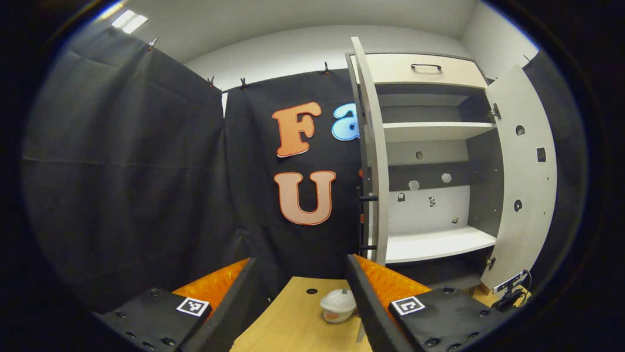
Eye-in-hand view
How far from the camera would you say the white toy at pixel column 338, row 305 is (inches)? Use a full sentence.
The z-distance from the camera to the white toy at pixel column 338, row 305 is 19.3 inches.
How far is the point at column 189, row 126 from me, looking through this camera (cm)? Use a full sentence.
The depth of the point at column 189, row 126 is 76.2 centimetres.
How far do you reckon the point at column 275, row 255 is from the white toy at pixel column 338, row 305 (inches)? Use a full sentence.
The distance of the point at column 275, row 255 from the white toy at pixel column 338, row 305 is about 26.6 inches.
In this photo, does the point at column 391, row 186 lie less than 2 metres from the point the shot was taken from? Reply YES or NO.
YES
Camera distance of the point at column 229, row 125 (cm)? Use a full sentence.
Relative to the camera, the point at column 229, row 125 sits at a depth of 104.8 centimetres.
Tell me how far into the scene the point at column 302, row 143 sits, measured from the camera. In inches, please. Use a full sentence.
Measured from the camera, the point at column 302, row 143 is 40.0 inches away.
